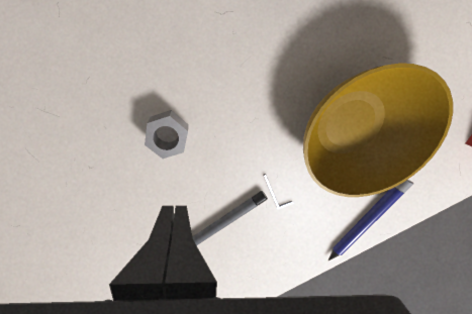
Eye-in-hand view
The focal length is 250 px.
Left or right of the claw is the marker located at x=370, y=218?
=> right
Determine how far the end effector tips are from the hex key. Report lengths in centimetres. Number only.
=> 18.5
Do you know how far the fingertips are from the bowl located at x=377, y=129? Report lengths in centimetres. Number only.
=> 23.6
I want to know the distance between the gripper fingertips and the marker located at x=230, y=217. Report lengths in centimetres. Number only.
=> 17.0
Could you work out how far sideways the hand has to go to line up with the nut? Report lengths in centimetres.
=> 1.8 to the left
